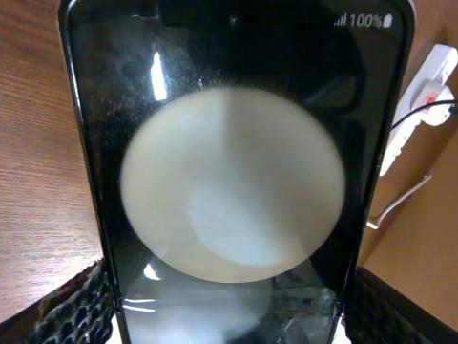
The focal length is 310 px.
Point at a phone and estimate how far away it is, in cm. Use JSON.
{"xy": [316, 52], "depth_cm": 7.0}
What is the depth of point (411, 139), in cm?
59.1
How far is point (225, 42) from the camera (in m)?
0.07
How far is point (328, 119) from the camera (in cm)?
7.6
